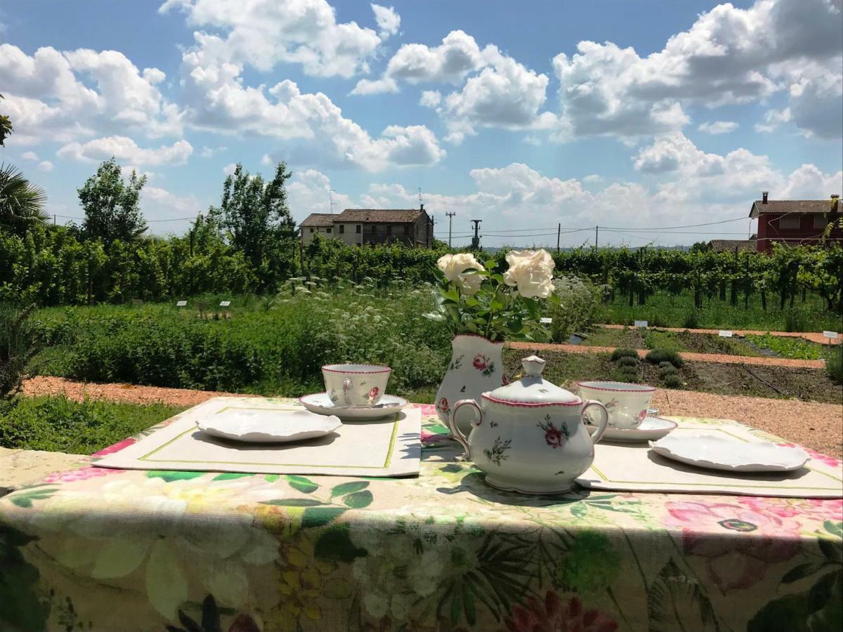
Q1. Need to know how long the sugar bowl lid near (532,388) is before moving on. Give it in centimetres. Reply in plain English.
A1. Estimated 10.7cm.

Q2. For a two-finger grasp, how wide is the sugar bowl with lid near (530,433) (centimetres)? Reply in plain English.
A2. That'd be about 16.0cm.

Q3. How far from the camera would you say the sugar bowl lid near (532,388) is (centimetres)? Reply in plain English.
A3. It's 103.1cm away.

